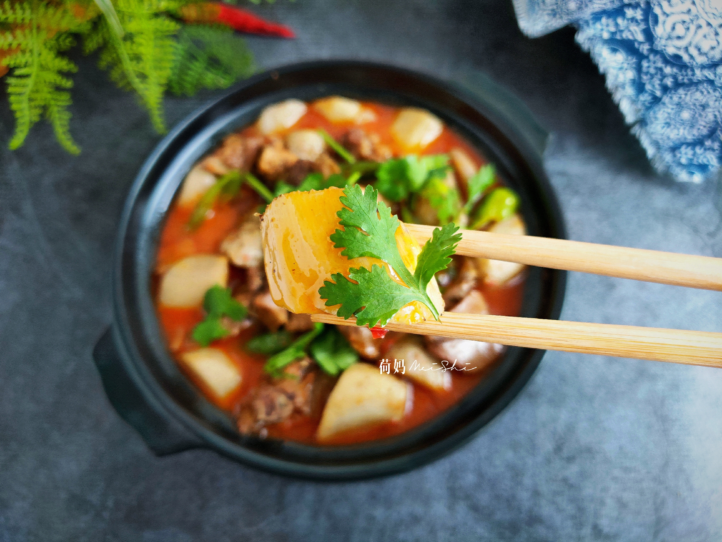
> Before I pick it up, is the black ceramic pot wider than 20 inches? Reply YES or NO.
NO
> I'd like to know the width of the green chili pepper at (496, 207). (Unit: inches) Tell me briefly.
The real-world width of the green chili pepper at (496, 207) is close to 0.6 inches.
> How far is the green chili pepper at (496, 207) from where the picture was taken, in inches? Tell me briefly.
Along the camera's viewing axis, the green chili pepper at (496, 207) is 10.4 inches out.
